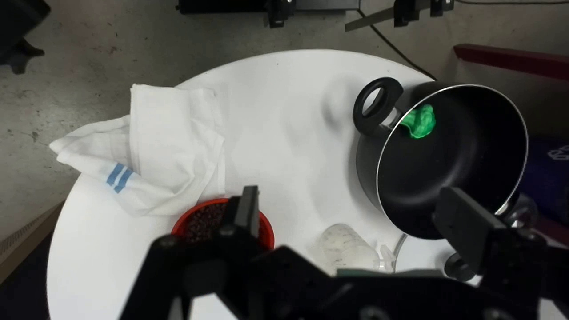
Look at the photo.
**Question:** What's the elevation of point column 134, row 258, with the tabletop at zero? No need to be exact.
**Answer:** 0.00m

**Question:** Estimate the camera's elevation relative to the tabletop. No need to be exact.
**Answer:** 0.53m

